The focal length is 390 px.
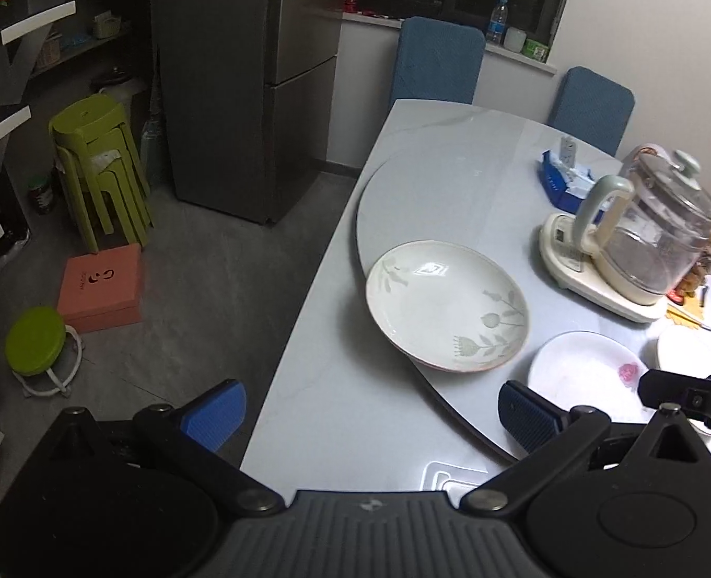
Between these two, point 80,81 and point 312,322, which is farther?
point 80,81

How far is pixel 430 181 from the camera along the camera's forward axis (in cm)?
66.0

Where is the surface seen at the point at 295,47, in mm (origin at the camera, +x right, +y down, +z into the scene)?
(-222, -864, 1205)

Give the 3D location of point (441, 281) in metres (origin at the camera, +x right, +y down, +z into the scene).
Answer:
(0.107, -0.010, 0.480)

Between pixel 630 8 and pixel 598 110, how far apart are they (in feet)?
1.765

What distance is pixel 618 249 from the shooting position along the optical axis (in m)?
0.443

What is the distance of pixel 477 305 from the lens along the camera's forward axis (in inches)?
18.05

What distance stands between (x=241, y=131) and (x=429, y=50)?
81.6 cm

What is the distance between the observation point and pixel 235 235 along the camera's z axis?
1668 mm

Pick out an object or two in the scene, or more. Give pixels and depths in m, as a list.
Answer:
- tall grey fridge (248, 85): 1.233 m
- rose plate (583, 367): 0.377 m

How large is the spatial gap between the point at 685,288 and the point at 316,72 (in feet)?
4.916

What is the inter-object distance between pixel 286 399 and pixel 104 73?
7.739 feet

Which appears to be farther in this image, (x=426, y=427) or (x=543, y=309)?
(x=543, y=309)

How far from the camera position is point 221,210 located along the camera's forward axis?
1.724 m

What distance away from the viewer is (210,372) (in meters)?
1.231

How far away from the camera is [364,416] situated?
0.378 meters

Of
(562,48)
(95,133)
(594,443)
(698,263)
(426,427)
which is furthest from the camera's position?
(562,48)

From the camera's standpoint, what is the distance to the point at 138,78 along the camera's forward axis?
172.8 cm
